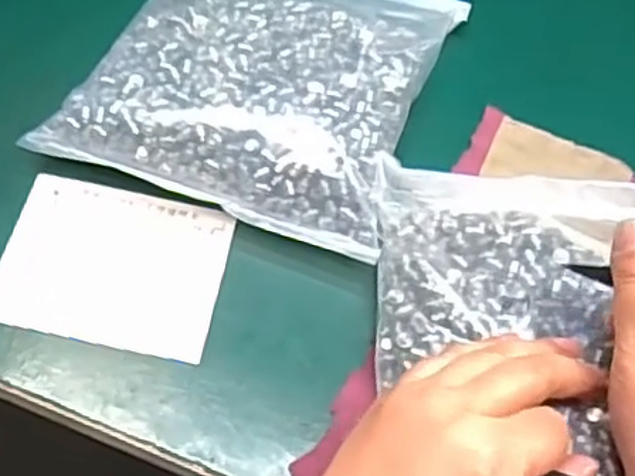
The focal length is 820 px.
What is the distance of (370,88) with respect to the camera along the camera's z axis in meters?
0.44

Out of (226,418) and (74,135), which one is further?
(74,135)

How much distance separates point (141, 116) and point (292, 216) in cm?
9.2

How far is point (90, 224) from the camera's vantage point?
41.6cm

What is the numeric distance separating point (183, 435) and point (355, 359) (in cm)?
8.9

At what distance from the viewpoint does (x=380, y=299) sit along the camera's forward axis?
39.4 cm

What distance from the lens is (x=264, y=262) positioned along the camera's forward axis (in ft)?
1.37

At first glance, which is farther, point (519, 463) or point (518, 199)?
point (518, 199)

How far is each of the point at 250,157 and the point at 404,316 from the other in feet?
0.36

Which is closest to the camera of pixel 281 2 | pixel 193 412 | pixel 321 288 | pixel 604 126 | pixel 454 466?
pixel 454 466

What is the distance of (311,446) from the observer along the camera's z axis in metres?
0.37

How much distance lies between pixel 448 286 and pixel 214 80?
15.9 cm

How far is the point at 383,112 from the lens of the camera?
1.428ft

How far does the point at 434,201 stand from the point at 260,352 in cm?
12.1

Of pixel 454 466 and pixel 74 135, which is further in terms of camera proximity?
pixel 74 135

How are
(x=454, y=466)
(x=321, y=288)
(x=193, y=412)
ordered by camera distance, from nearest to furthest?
(x=454, y=466) → (x=193, y=412) → (x=321, y=288)

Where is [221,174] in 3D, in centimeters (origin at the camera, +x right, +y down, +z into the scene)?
(-4.8, -3.2, 41.0)

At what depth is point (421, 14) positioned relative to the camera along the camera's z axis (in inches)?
19.70

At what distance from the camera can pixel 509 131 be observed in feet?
1.58

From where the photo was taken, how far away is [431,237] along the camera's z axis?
16.15 inches

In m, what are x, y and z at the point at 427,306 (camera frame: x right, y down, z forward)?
(0.051, 0.032, 0.381)

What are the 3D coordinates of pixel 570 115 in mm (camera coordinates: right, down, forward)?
(163, -79, 541)

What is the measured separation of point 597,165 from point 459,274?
0.450 feet
